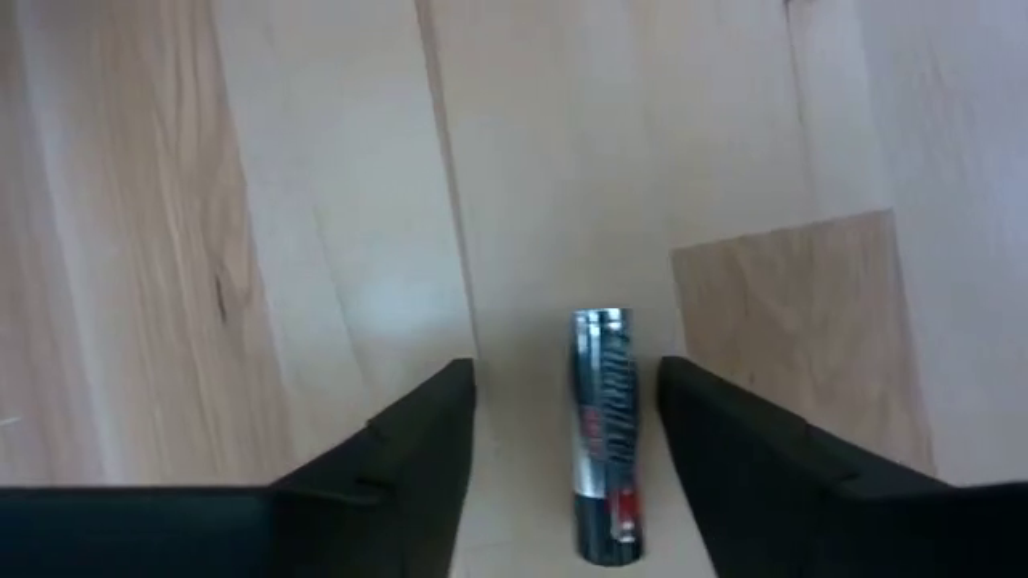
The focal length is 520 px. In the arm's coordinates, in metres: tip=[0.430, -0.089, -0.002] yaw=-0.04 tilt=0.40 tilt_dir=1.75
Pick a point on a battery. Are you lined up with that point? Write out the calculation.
Battery: at (604, 376)
Going straight down, the gripper lands at: (567, 384)
Gap right in the picture ≈ 0.007 m
Gap up in the picture ≈ 0.003 m
Picture right, in the arm's axes = (cos(yaw), sin(yaw)) = (cos(-0.04), sin(-0.04)) = (0.999, -0.040)
Picture up, in the arm's axes = (-sin(yaw), cos(yaw)) = (0.040, 0.999)
Move = gap right * picture right + gap up * picture up = 0.007 * (0.999, -0.040) + 0.003 * (0.040, 0.999) = (0.007, 0.003) m
Target = tip + move = (0.430, -0.089) + (0.007, 0.003) = (0.437, -0.086) m
Distance to move = sqrt(0.007^2 + 0.003^2) = 0.008 m
Lined up (within 0.02 m)? 0.008 < 0.02, so yes
